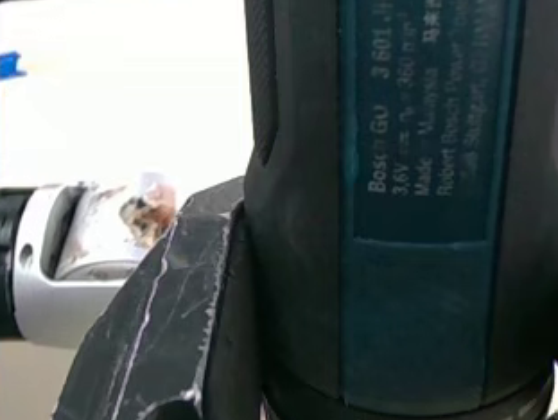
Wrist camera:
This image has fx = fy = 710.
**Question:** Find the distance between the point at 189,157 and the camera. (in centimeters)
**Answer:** 43.8

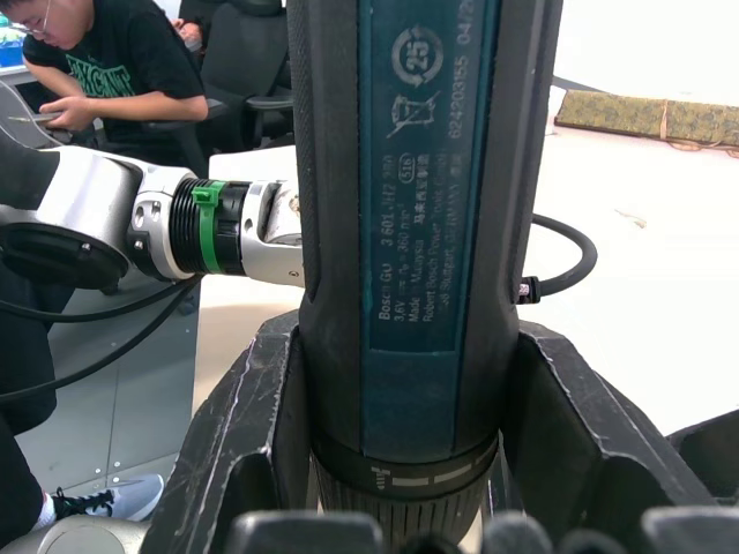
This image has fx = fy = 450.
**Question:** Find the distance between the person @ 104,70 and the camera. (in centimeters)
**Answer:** 121.0

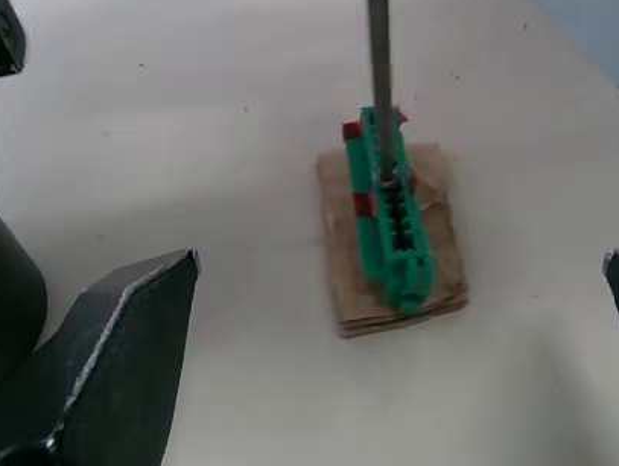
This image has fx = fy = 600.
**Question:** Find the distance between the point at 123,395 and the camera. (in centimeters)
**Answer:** 7.0

